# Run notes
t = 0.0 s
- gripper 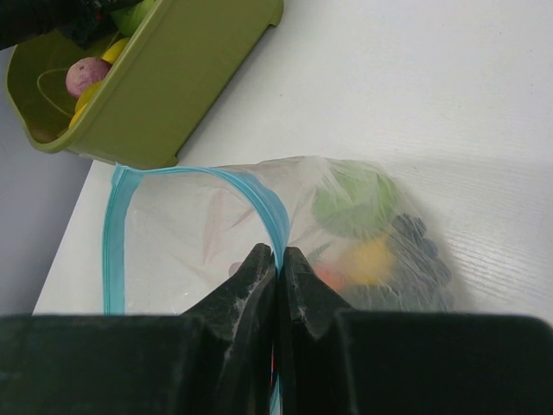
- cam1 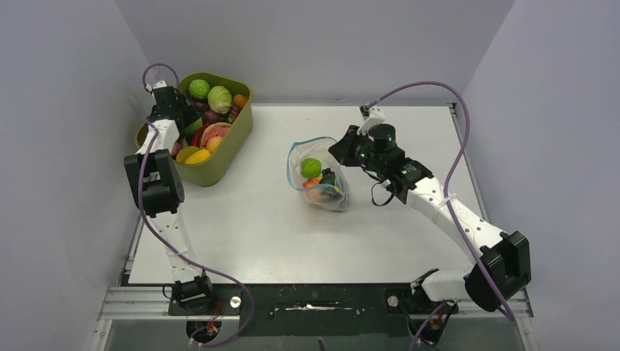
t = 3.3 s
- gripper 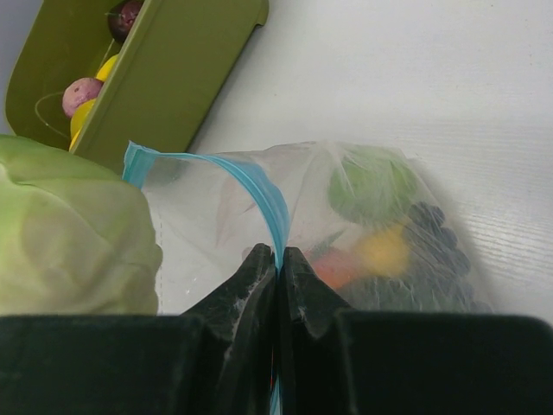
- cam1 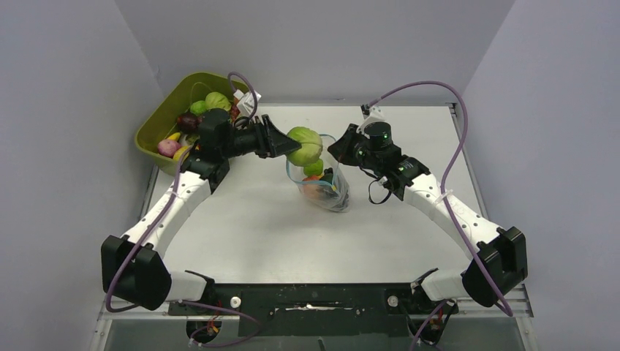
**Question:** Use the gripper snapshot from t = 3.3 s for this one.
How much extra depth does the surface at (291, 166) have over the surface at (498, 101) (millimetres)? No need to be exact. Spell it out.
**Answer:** one hundred millimetres

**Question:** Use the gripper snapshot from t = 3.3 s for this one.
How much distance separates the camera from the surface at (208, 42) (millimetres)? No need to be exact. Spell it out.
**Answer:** four hundred sixty-one millimetres

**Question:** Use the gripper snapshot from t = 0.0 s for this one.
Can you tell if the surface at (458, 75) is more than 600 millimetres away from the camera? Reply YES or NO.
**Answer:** NO

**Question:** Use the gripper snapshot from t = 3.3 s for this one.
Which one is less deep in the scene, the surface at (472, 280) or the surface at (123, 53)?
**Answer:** the surface at (472, 280)

